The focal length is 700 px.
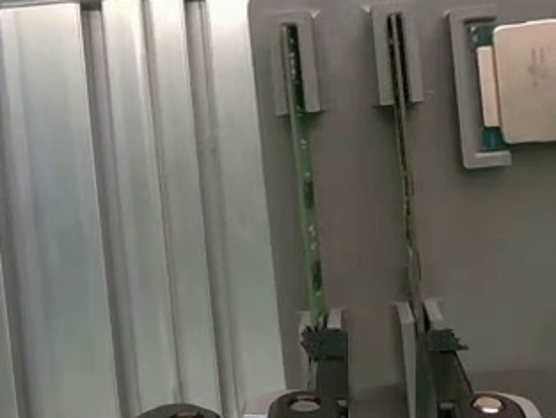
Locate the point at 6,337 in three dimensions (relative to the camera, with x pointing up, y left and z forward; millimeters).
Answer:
(-49, 104, 290)

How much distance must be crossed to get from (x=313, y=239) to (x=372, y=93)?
58mm

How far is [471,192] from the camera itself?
25.7 cm

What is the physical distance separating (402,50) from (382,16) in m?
0.013

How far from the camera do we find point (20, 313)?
0.945 ft

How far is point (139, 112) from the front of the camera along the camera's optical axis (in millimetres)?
274

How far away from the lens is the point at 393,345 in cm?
26.7

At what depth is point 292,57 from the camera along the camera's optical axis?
23.7cm

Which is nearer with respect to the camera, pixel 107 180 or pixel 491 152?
pixel 491 152

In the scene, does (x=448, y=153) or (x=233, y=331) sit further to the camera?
(x=233, y=331)

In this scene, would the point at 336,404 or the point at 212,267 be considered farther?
the point at 212,267

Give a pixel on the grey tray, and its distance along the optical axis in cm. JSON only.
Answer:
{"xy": [553, 267], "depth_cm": 25.9}

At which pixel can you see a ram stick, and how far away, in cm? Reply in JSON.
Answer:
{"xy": [405, 164], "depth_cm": 24.6}

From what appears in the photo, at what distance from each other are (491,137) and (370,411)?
113 mm

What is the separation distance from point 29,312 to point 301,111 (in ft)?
0.441

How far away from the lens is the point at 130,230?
0.281 meters

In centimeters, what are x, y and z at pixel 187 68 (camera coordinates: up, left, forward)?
(5.4, 3.4, 27.0)

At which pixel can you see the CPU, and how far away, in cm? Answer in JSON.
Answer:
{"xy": [549, 80], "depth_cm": 23.7}

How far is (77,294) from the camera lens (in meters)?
0.285

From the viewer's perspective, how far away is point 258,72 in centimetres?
26.1
